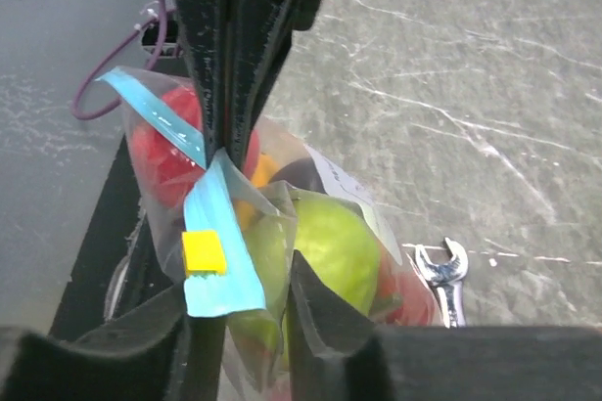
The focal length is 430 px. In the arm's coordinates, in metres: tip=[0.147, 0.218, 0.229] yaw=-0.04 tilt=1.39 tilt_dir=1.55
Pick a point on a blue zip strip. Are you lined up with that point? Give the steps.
Blue zip strip: pixel (179, 132)
Where the gripper would land if lowered straight down: (255, 259)
Offset right in the picture ≈ -0.037 m
Offset up in the picture ≈ 0.066 m
Picture right, in the arm's axes = (cos(yaw), sin(yaw)) = (cos(-0.04), sin(-0.04)) = (0.999, -0.040)
Picture up, in the arm's axes = (-sin(yaw), cos(yaw)) = (0.040, 0.999)
Move = offset right × picture right + offset up × picture up = -0.037 × (0.999, -0.040) + 0.066 × (0.040, 0.999) = (-0.034, 0.067) m
Target = tip + move = (0.147, 0.218) + (-0.034, 0.067) = (0.113, 0.285) m
Distance to move = √((-0.034)² + 0.067²) = 0.075 m
Lined up (within 0.02 m)? 0.075 ≥ 0.02, so no
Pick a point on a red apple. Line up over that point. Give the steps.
Red apple: pixel (170, 181)
Where the gripper would land if lowered straight down: (255, 259)
Offset right in the picture ≈ -0.044 m
Offset up in the picture ≈ 0.051 m
Picture right, in the arm's axes = (cos(yaw), sin(yaw)) = (cos(-0.04), sin(-0.04)) = (0.999, -0.040)
Picture up, in the arm's axes = (-sin(yaw), cos(yaw)) = (0.040, 0.999)
Move = offset right × picture right + offset up × picture up = -0.044 × (0.999, -0.040) + 0.051 × (0.040, 0.999) = (-0.042, 0.053) m
Target = tip + move = (0.147, 0.218) + (-0.042, 0.053) = (0.105, 0.271) m
Distance to move = √((-0.042)² + 0.053²) = 0.068 m
Lined up before moving (within 0.02 m)? 0.068 ≥ 0.02, so no
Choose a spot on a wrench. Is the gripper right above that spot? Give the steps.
Wrench: pixel (444, 276)
Where the gripper would land if lowered straight down: (255, 259)
Offset right in the picture ≈ 0.130 m
Offset up in the picture ≈ 0.069 m (as if seen from straight overhead; perspective puts the point's pixel below the landing spot)
Picture right, in the arm's axes = (cos(yaw), sin(yaw)) = (cos(-0.04), sin(-0.04)) = (0.999, -0.040)
Picture up, in the arm's axes = (-sin(yaw), cos(yaw)) = (0.040, 0.999)
Move = offset right × picture right + offset up × picture up = 0.130 × (0.999, -0.040) + 0.069 × (0.040, 0.999) = (0.133, 0.064) m
Target = tip + move = (0.147, 0.218) + (0.133, 0.064) = (0.280, 0.282) m
Distance to move = √(0.133² + 0.064²) = 0.148 m
Lined up (within 0.02 m)? 0.148 ≥ 0.02, so no
